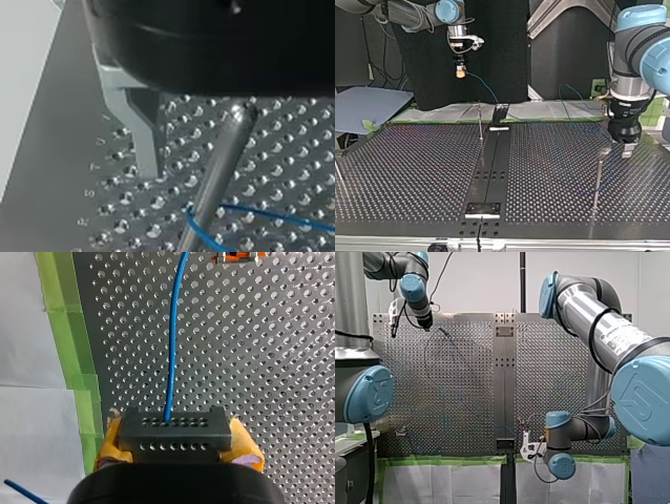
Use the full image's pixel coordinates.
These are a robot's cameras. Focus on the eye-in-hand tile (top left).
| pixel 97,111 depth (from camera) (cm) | 39.0 |
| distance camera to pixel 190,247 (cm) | 30.1 |
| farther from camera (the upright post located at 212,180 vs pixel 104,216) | pixel 104,216 |
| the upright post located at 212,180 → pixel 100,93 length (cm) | 18.1 |
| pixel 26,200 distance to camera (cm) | 34.4 |
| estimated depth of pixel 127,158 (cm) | 37.0 |
